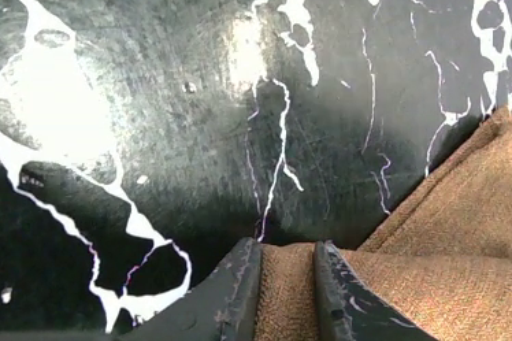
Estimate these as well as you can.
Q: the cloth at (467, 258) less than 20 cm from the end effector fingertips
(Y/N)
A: Y.
